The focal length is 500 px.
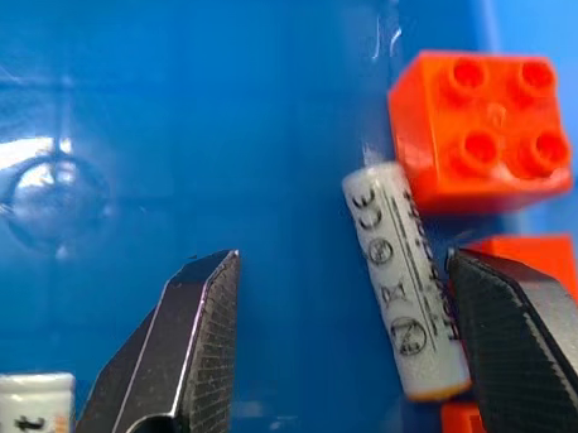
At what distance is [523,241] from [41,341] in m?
0.101

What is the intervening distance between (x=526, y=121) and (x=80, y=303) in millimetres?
101

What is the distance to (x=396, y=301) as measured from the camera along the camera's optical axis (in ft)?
0.341

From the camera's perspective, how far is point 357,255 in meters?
0.115

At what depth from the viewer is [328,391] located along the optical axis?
0.105 m

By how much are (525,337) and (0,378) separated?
86mm

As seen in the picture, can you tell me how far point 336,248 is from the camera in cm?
11.5

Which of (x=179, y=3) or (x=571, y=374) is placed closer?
(x=571, y=374)

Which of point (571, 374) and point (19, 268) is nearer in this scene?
point (571, 374)

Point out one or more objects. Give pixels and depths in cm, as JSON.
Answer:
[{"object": "square orange brick", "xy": [478, 129], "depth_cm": 10.1}]

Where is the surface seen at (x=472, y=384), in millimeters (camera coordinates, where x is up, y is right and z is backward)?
(-33, 36, -96)

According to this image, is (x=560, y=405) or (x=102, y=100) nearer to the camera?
(x=560, y=405)

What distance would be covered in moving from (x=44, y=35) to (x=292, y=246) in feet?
0.250

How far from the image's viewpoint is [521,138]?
10.5cm

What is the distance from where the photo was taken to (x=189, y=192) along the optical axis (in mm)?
112

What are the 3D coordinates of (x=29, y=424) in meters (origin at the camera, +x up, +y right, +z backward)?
(-0.036, -0.045, -0.083)

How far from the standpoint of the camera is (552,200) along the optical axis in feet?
0.389

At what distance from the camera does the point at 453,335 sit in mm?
101
